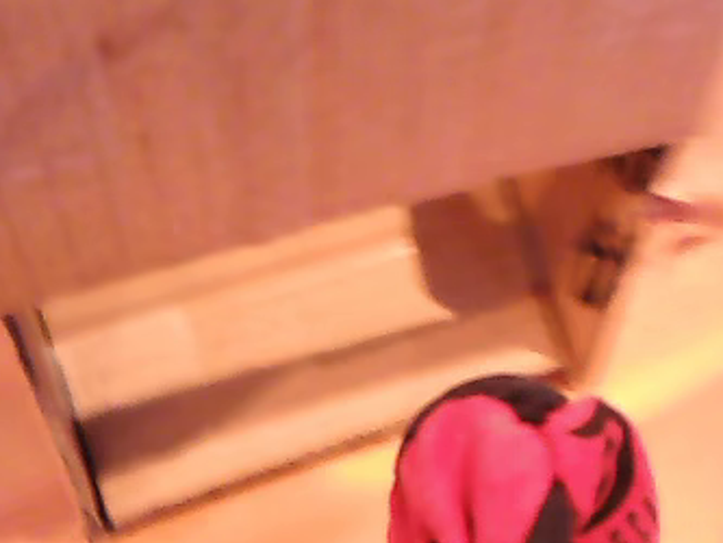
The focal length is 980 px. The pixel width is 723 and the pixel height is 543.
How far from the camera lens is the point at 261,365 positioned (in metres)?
0.282

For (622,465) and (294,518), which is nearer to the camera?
(622,465)

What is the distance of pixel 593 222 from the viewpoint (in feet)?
0.850

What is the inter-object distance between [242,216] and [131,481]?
4.31 inches

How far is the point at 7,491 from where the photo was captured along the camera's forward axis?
271mm

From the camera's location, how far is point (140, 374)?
10.84 inches

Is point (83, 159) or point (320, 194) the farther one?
point (320, 194)

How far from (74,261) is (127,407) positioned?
3.97 inches

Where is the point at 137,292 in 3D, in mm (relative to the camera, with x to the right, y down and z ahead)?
(-62, 6, 282)

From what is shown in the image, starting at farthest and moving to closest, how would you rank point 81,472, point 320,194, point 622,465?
point 81,472 → point 320,194 → point 622,465

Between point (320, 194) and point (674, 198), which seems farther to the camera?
point (674, 198)

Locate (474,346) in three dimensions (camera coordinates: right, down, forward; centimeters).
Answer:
(3.4, 2.2, 29.2)

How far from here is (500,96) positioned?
188 millimetres

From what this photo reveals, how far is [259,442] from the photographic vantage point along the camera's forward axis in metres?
0.274

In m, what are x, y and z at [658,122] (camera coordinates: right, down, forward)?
(0.064, -0.032, 0.210)

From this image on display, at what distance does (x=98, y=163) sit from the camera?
0.546ft

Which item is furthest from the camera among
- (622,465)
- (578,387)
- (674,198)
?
(674,198)

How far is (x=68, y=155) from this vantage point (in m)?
0.163

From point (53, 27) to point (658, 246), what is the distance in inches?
9.35

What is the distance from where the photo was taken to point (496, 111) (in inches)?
7.50

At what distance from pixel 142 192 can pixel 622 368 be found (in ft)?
0.584

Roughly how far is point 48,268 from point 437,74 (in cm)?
7.6

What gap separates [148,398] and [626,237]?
0.445 ft
